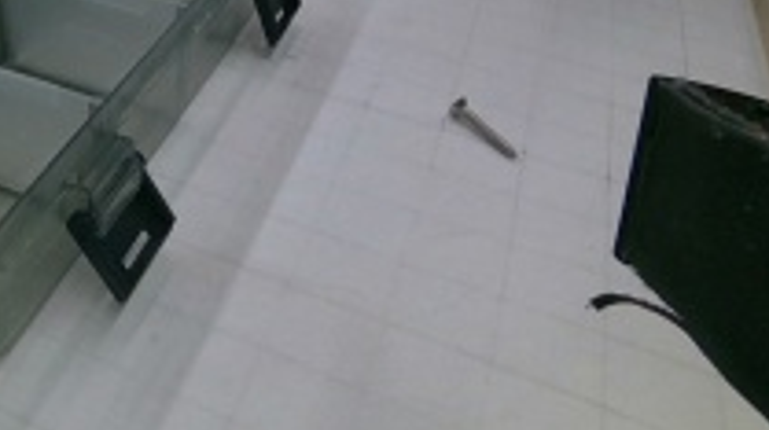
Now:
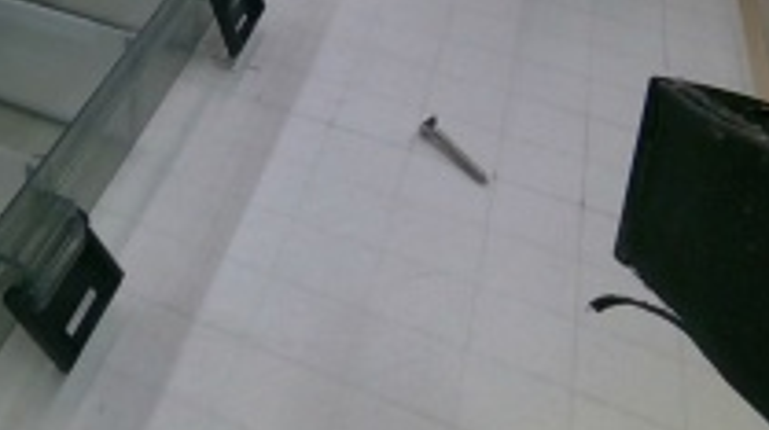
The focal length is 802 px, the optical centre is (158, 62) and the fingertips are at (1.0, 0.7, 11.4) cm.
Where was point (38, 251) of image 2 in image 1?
[98, 183]
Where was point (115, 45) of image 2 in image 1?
[167, 14]
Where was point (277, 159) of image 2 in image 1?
[316, 134]
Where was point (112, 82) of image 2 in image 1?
[164, 44]
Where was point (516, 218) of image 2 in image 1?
[546, 188]
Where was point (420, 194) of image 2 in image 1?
[452, 166]
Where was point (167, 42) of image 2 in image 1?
[209, 32]
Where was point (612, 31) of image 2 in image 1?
[633, 34]
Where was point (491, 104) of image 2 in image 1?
[518, 93]
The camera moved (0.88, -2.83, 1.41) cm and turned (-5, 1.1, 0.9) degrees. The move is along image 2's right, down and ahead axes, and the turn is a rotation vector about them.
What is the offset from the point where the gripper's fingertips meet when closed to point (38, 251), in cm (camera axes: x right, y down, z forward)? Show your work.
Match in image 1: (98, 183)
Lens distortion: small
Without the rotation = (98, 183) rotated by (5, -1.1, -0.9) degrees = (84, 113)
Disparity in y = 113 - 251 = -138 px
Pixels from centre = 113 - 62 = 51 px
Depth = (focal length × move down - pixels from centre × move ahead) / disparity = (802 × (-2.83) - 51 × 1.41) / (-138) = (-2269.66 - 71.91) / (-138) = -2341.57 / (-138) = 17.0 cm
Right of the camera = (x - centre x) × depth / focal length = (38 - 158) × 17.0 / 802 = -2.5 cm
Down from the camera = (y - centre y) × depth / focal length = (251 - 62) × 17.0 / 802 = 4.0 cm
Offset = (right, down, depth) - fingertips = (-2.5, 4.0, 17.0) - (1.0, 0.7, 11.4) = (-3.5, 3.3, 5.6) cm
Between the fingers? no
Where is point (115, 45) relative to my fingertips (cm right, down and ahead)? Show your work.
Match in image 1: (167, 14)
Lens distortion: small
Without the rotation = (167, 14) rotated by (5, -1.1, -0.9) degrees = (150, -57)
Disparity in y = -57 - 45 = -102 px
Pixels from centre = -57 - 62 = -119 px
Depth = (focal length × move down - pixels from centre × move ahead) / disparity = (802 × (-2.83) - (-119) × 1.41) / (-102) = (-2269.66 - (-167.79)) / (-102) = -2101.87 / (-102) = 20.6 cm
Right of the camera = (x - centre x) × depth / focal length = (115 - 158) × 20.6 / 802 = -1.1 cm
Down from the camera = (y - centre y) × depth / focal length = (45 - 62) × 20.6 / 802 = -0.4 cm
Offset = (right, down, depth) - fingertips = (-1.1, -0.4, 20.6) - (1.0, 0.7, 11.4) = (-2.1, -1.1, 9.2) cm
Between the fingers? no
